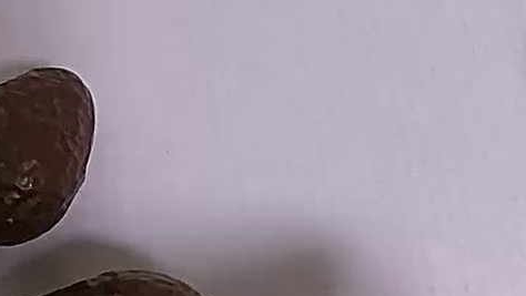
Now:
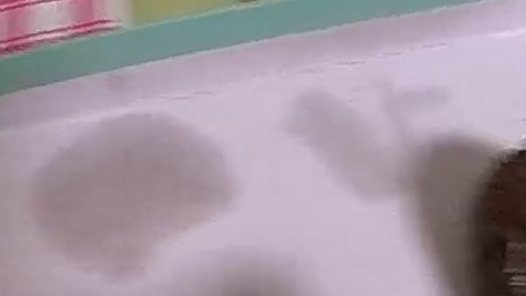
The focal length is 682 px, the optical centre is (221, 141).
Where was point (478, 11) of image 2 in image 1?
out of view
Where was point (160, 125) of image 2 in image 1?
out of view
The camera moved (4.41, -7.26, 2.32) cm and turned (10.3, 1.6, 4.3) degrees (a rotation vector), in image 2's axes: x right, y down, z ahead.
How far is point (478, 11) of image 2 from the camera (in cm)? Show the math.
In image 1: out of view, so can't triangulate
Depth ≈ 20.0 cm
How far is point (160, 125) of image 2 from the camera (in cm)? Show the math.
In image 1: out of view, so can't triangulate
Depth ≈ 19.8 cm
